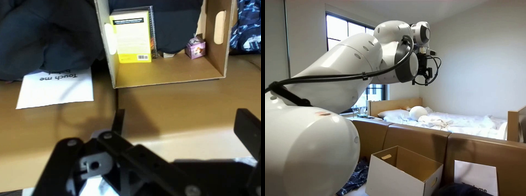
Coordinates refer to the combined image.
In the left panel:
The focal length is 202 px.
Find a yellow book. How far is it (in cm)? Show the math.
Position in the image: (132, 36)
Edges: (130, 8), (135, 62)
Size in pixels = sqrt((135 - 130)^2 + (62 - 8)^2) = 54 px
True size: about 20.9 cm
Depth = focal length * true size / size in pixels = 202 * 20.9 / 54 = 78.2 cm
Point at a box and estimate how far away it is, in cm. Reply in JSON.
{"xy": [170, 72], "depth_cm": 76.6}
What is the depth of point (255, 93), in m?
0.714
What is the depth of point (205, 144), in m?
0.640
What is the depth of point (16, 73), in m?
0.701
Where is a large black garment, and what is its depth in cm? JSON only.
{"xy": [44, 39], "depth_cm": 65.5}
